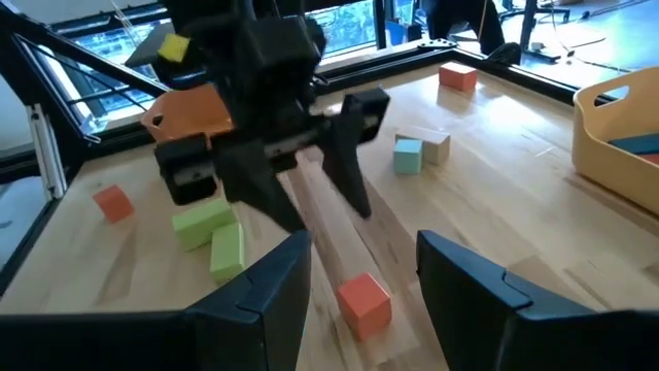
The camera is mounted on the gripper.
> Is less or more of the light green bar block @ column 228, row 253 found on the photo's right half than on its left half?
less
> Nudge the teal block @ column 408, row 149 a little leftward in the picture: are the light green bar block @ column 228, row 253 and the teal block @ column 408, row 149 then further apart or closer together?
closer together
> With only the camera's flash lighting them and equally reflective surfaces, which should I tell someone will look brighter, the red block @ column 365, row 302 or the teal block @ column 408, row 149?
the red block
> Relative to the red block @ column 365, row 302, does the teal block @ column 408, row 149 belong to the foreground or the background of the shot?
the background
